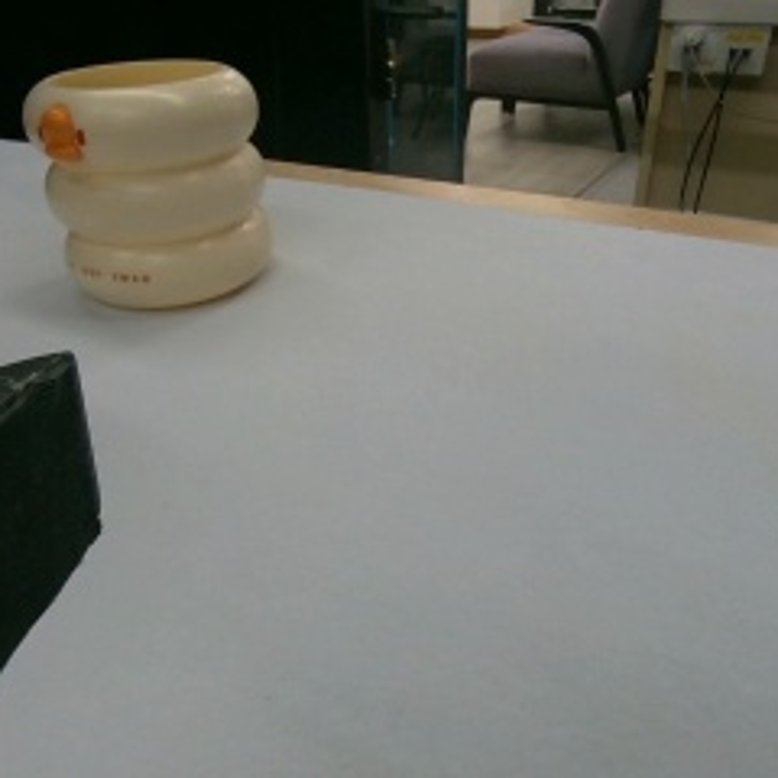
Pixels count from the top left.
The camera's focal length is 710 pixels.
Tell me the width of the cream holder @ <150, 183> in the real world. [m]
About 0.097m

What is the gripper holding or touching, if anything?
The gripper does not appear to be holding or touching anything.

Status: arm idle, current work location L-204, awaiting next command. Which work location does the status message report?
L-204

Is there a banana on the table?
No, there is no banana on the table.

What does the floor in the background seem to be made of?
Wood or wood-look planks

